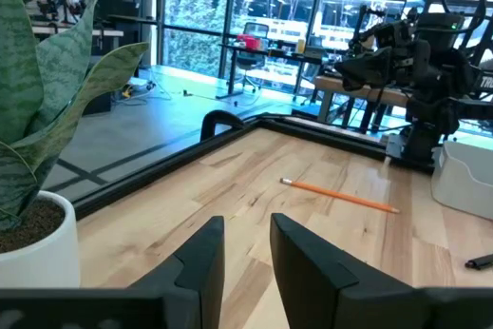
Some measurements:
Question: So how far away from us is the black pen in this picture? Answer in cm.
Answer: 37.4

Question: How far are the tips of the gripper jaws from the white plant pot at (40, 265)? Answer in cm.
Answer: 17.8

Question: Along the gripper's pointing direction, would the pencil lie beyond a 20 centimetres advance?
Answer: yes

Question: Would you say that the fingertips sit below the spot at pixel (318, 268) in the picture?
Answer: no

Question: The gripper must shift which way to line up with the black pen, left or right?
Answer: right

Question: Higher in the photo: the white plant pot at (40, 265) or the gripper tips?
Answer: the gripper tips

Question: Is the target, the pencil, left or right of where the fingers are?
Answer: right

